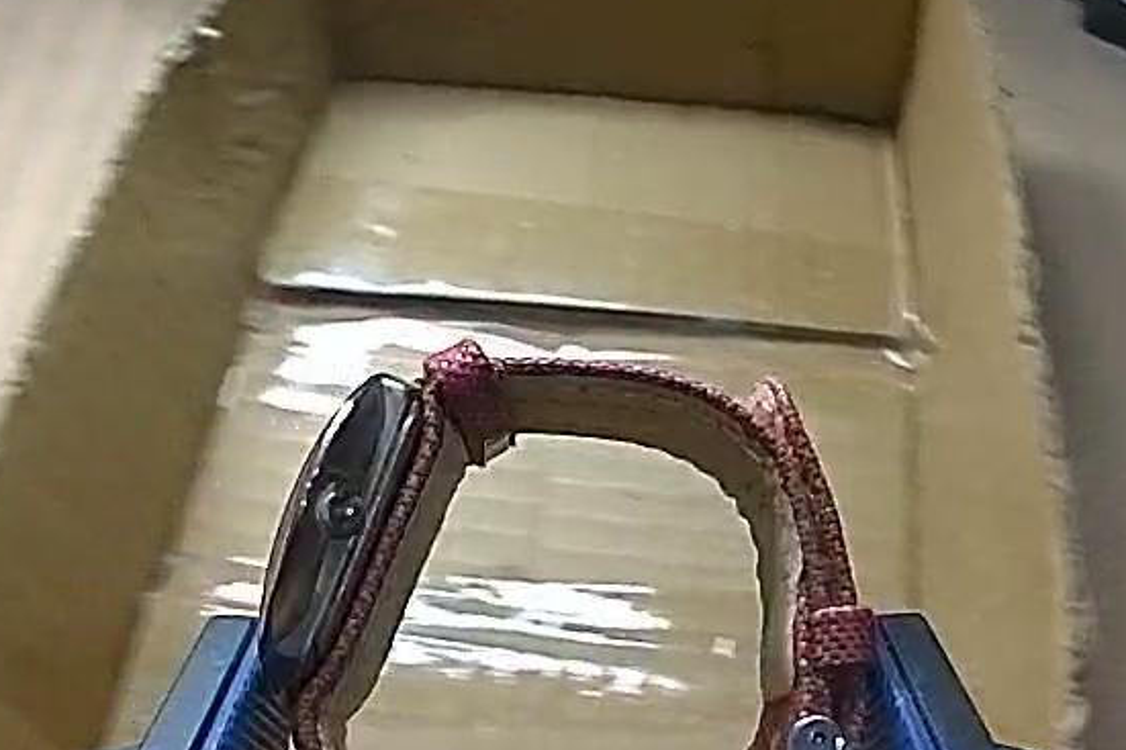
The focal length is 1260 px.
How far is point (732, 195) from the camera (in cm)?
31.0
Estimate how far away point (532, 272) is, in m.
0.296
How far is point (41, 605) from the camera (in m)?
0.209
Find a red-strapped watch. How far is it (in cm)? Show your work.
Pixel: (393, 456)
Edge pixels: (294, 749), (849, 553)
Apparent size = sqrt((849 - 294)**2 + (749 - 553)**2) = 589 px
Actual size ~ 5.4 cm
Depth = focal length * actual size / apparent size = 1260 * 5.4 / 589 = 11.6 cm
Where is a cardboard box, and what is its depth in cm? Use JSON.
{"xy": [699, 133], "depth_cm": 32.5}
